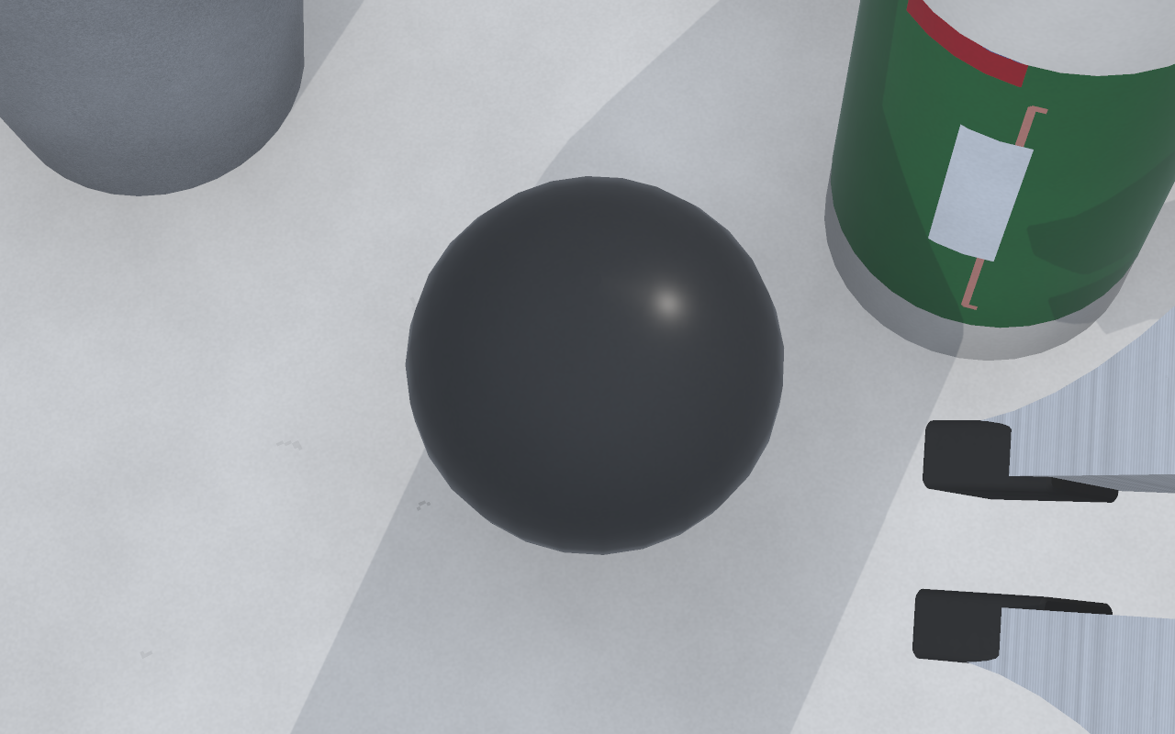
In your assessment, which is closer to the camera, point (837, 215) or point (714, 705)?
point (714, 705)

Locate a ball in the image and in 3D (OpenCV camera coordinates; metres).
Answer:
(595,365), at (0.001, 0.000, 0.314)

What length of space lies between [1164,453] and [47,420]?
0.230 metres

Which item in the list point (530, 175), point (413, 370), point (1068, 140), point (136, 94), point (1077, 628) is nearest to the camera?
point (1077, 628)

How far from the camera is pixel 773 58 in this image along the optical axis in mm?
413

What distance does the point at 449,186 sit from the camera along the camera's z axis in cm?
40.2

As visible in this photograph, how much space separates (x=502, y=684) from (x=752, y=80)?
13.9 cm

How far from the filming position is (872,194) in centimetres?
35.4

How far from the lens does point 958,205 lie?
33.4cm

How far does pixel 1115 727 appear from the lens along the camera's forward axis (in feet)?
0.755

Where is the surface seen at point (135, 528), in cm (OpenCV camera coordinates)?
(-8.6, 3.1, 37.2)

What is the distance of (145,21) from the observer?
13.19 inches

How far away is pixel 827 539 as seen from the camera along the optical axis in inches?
14.50

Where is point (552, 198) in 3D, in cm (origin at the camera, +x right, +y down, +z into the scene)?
(-0.6, -2.8, 33.1)

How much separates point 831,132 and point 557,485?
121 millimetres

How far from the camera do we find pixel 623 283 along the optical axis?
0.317 m

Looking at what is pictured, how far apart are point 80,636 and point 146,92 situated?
0.332ft
